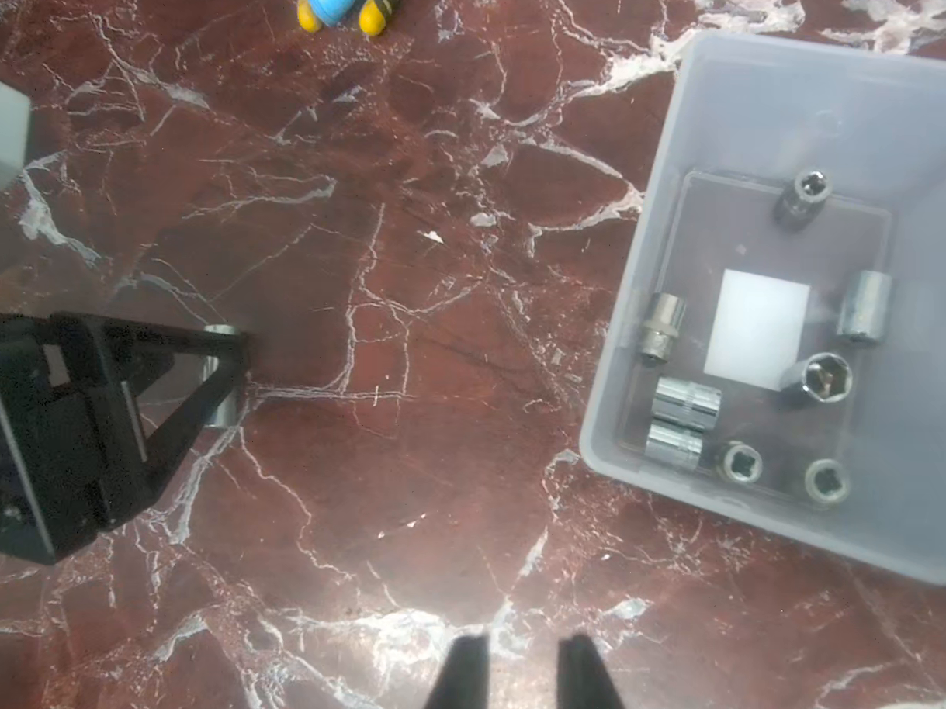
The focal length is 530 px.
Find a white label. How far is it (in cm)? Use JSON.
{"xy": [757, 333], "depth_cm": 22.8}
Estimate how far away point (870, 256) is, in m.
0.226
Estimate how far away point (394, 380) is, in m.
0.256
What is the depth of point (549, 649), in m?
0.224
